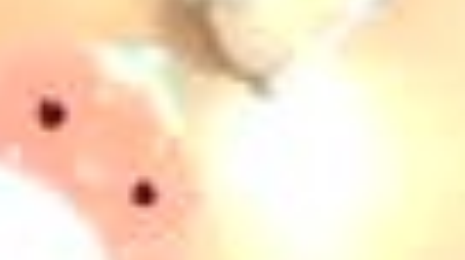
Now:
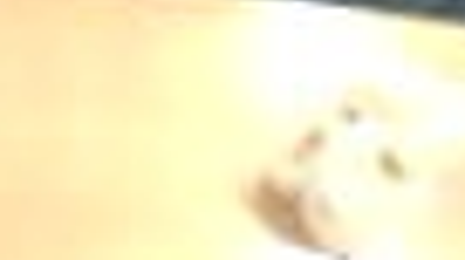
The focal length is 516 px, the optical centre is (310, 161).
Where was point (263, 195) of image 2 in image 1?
out of view
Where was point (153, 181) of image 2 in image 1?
out of view
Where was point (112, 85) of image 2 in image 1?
out of view
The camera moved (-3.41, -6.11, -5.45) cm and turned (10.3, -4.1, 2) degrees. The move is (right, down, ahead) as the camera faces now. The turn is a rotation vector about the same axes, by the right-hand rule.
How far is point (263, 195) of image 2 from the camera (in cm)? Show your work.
Match in image 1: out of view, so can't triangulate
Estimated depth ≈ 34.8 cm
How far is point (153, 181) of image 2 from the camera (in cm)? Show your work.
Match in image 1: out of view, so can't triangulate
Estimated depth ≈ 32.3 cm
